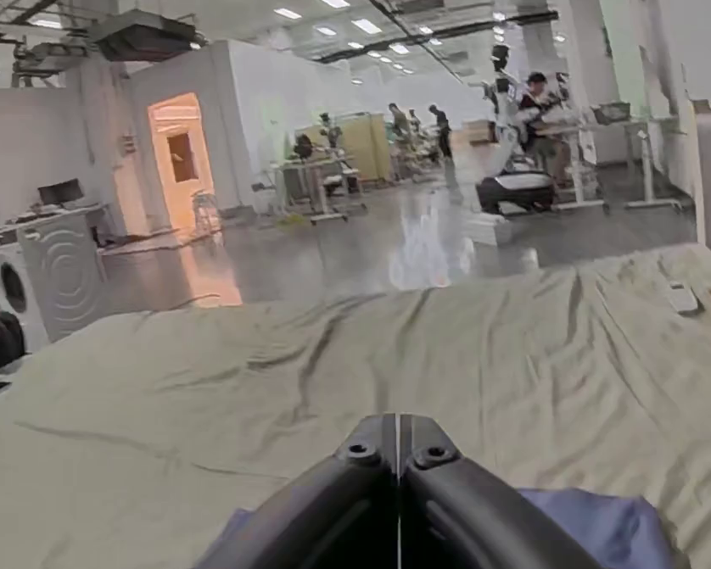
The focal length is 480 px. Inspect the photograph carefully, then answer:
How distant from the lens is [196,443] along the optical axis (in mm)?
756

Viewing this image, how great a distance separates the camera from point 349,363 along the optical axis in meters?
0.96

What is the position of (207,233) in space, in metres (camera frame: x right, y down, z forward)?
(-2.205, -0.712, 6.930)

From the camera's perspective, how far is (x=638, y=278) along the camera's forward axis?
100.4 cm

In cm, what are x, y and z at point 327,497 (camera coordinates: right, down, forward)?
(-0.6, 4.0, 8.5)

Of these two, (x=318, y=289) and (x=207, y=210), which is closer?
(x=318, y=289)

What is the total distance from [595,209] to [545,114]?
1120 millimetres

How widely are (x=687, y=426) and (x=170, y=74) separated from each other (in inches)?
337.62

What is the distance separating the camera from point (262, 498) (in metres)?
0.60

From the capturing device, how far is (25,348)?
132.7cm

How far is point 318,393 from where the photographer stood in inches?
33.83

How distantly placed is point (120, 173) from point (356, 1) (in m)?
4.96

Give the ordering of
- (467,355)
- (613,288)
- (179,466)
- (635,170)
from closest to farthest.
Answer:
(179,466) < (467,355) < (613,288) < (635,170)

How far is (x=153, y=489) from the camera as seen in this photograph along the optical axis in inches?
25.40

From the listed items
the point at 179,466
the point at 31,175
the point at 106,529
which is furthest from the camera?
the point at 31,175

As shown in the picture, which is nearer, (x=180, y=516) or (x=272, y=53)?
(x=180, y=516)

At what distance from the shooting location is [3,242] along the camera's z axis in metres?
2.57

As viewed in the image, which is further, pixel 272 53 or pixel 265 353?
pixel 272 53

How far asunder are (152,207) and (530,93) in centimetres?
643.7

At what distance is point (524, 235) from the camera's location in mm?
3515

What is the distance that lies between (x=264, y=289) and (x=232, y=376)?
2.74 metres

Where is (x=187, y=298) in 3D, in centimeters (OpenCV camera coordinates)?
(-139.0, 13.7, 387.2)

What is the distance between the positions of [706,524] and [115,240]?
842.4cm
